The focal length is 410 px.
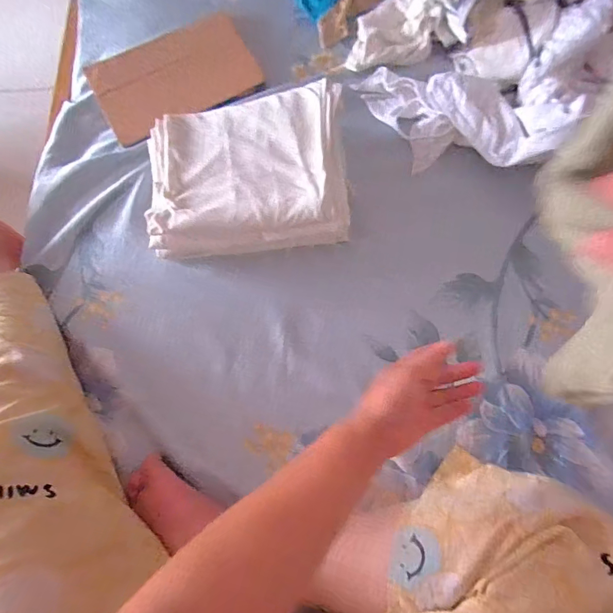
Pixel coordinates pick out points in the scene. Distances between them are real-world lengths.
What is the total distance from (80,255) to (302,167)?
344mm

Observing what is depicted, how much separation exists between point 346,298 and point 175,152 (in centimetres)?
31.0

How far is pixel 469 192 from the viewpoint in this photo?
1.977ft

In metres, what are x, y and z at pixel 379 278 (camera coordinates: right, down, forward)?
(0.105, -0.040, 0.590)

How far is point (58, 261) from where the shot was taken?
0.59m

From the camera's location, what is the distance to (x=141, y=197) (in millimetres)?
607

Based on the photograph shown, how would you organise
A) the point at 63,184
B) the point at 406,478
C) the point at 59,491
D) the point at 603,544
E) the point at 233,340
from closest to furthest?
the point at 603,544, the point at 59,491, the point at 406,478, the point at 233,340, the point at 63,184

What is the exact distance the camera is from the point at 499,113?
58.4 cm

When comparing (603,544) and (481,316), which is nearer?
(603,544)

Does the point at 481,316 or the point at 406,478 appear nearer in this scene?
the point at 406,478

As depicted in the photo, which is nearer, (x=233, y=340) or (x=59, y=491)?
(x=59, y=491)

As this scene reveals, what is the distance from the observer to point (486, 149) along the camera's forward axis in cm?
58.1

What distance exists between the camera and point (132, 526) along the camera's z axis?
16.68 inches

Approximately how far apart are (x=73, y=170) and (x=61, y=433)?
1.309 ft

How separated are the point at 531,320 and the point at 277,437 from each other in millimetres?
374

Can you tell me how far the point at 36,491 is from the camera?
0.40 m

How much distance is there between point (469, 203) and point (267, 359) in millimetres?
367

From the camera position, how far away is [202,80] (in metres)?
0.66

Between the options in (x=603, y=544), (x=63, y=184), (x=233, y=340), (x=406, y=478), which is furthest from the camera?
(x=63, y=184)

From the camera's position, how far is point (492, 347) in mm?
554

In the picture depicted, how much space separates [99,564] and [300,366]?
297 millimetres

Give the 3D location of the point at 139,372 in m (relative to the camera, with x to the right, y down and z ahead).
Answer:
(-0.220, 0.087, 0.546)

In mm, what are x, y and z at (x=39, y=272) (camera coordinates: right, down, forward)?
(-378, -48, 586)
